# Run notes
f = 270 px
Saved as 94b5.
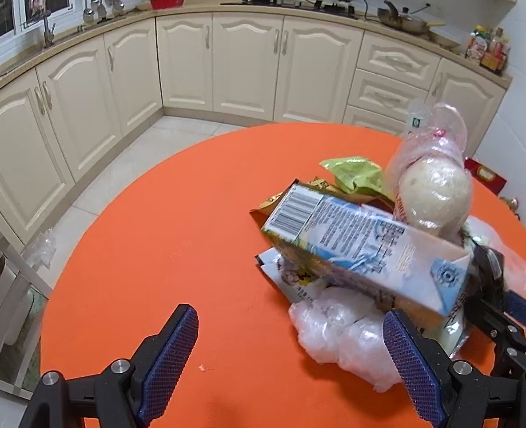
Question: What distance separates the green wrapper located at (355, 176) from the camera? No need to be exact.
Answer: 11in

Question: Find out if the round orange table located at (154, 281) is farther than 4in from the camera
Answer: yes

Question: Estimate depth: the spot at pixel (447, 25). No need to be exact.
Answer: 47in

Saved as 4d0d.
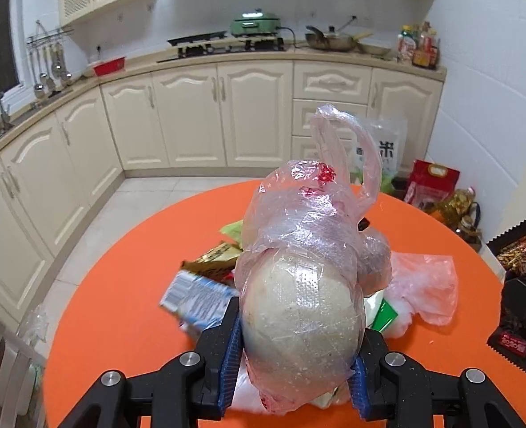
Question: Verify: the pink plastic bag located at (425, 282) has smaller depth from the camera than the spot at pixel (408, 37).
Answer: yes

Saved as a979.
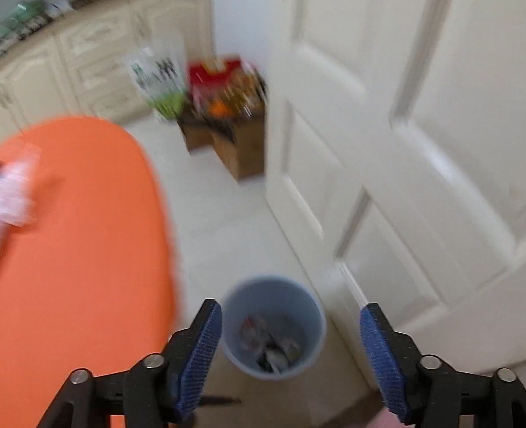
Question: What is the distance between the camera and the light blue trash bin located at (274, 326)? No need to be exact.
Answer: 32in

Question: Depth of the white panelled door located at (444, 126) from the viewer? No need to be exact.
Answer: 12in

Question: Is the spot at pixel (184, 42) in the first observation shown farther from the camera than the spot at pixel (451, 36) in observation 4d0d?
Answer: yes

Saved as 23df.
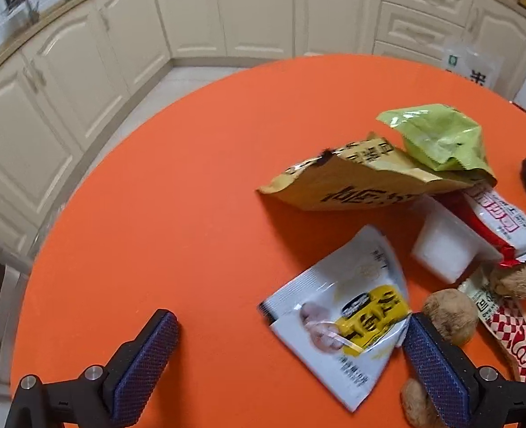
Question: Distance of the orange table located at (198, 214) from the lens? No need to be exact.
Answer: 6in

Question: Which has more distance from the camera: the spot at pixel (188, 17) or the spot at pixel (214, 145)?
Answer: the spot at pixel (188, 17)

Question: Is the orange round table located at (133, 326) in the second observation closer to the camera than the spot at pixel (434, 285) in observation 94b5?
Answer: no

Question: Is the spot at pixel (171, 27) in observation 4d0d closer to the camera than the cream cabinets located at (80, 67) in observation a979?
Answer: no

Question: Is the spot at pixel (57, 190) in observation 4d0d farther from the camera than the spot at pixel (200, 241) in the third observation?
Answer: yes

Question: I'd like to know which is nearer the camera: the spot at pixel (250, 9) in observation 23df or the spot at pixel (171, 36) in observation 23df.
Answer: the spot at pixel (250, 9) in observation 23df

